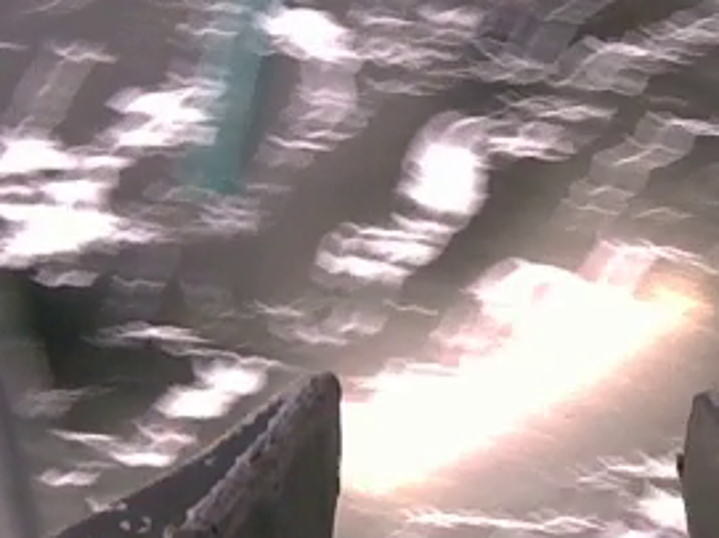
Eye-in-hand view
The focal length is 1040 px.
Prompt: Depth of the spot at pixel [638, 168] from the viewer? Measure in cm. No need to be exact. Just the number.
Response: 31

Prompt: closest to cam between the spot at pixel [317, 128] and the spot at pixel [579, 178]?
Response: spot at pixel [579, 178]

Prompt: Am I right that the spot at pixel [54, 438] is closer to the camera than the spot at pixel [484, 494], or not? (yes/no)
Response: no

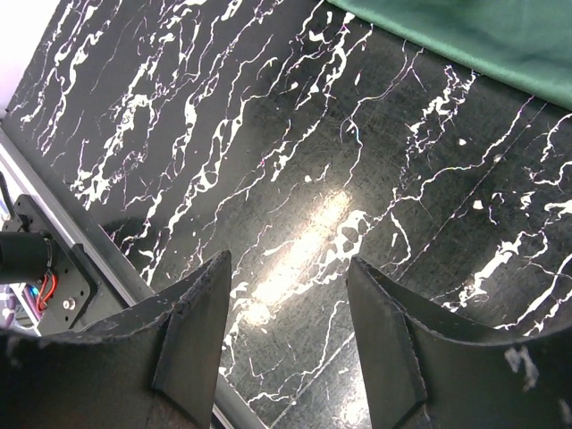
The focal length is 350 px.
Prompt: Depth of the spot at pixel [534, 148] from the viewer? Measure in cm. No need to be exact. Just the number.
Response: 24

Prompt: closest to cam between the spot at pixel [147, 149] and the spot at pixel [222, 384]?
Response: spot at pixel [222, 384]

Prompt: Am I right that the spot at pixel [486, 222] is closer to the camera than the spot at pixel [252, 235], or not? (yes/no)
Response: yes

